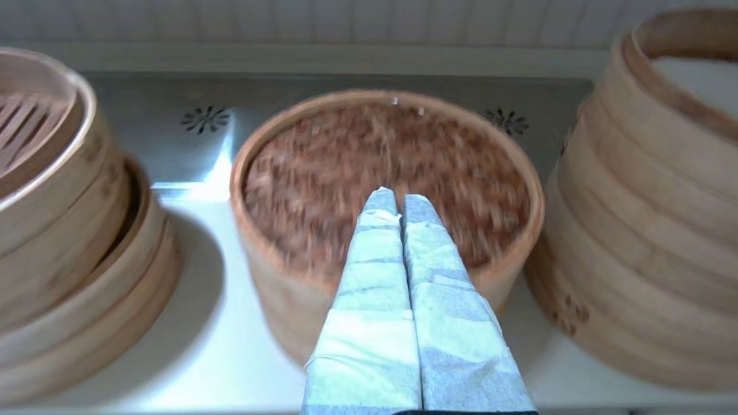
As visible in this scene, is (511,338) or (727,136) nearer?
(727,136)

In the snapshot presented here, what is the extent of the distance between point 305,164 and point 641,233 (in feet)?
0.873

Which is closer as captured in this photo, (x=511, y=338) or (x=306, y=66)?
(x=511, y=338)

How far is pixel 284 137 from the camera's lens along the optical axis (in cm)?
37.6

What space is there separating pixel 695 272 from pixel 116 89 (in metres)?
0.782

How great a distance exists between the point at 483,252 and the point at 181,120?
51.8cm

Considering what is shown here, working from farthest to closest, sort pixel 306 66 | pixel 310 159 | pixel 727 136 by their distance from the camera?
pixel 306 66
pixel 310 159
pixel 727 136

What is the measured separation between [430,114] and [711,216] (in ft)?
0.754

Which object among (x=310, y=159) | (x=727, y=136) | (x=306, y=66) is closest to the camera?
(x=727, y=136)

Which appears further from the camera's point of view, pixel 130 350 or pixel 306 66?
pixel 306 66

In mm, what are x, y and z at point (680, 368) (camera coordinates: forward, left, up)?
(358, -265, -137)

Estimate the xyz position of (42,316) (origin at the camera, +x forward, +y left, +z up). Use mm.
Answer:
(311, 247, -83)

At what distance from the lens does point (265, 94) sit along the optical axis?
68.1 cm

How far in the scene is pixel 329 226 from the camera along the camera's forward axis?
1.024 ft

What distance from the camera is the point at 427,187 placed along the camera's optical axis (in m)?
0.346

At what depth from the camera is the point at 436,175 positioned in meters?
0.357

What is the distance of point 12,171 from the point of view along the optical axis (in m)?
0.280

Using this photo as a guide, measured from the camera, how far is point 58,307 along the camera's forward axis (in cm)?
31.4

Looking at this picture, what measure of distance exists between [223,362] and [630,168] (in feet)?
1.261

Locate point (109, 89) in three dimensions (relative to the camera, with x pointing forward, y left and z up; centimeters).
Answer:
(68.1, 42.0, 19.1)

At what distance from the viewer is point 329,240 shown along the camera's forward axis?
0.304 metres

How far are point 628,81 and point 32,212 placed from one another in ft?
1.397

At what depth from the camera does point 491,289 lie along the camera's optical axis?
0.976 feet
